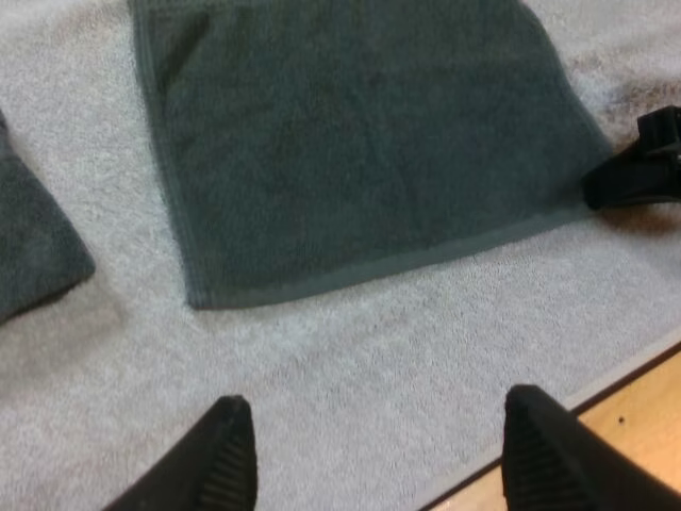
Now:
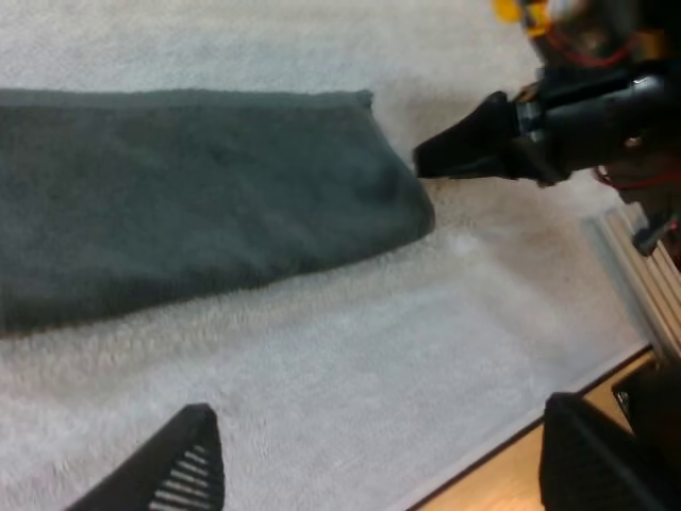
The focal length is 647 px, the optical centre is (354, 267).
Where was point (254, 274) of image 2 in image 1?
[438, 181]
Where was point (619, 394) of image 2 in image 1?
out of view
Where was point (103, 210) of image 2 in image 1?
[302, 146]
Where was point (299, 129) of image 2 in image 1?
[469, 29]
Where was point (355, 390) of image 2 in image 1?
[547, 277]
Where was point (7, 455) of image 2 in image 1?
[260, 351]
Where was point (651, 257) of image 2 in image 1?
out of view
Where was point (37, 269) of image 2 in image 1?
[259, 205]
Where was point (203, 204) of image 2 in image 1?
[384, 125]
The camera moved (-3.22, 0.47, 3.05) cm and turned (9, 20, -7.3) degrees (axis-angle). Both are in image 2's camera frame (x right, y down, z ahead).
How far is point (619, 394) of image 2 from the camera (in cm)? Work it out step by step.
In image 1: out of view, so can't triangulate
Depth by eye ~ 53.2 cm
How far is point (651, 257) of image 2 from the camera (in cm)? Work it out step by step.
In image 1: out of view, so can't triangulate
Depth by eye ~ 63.3 cm
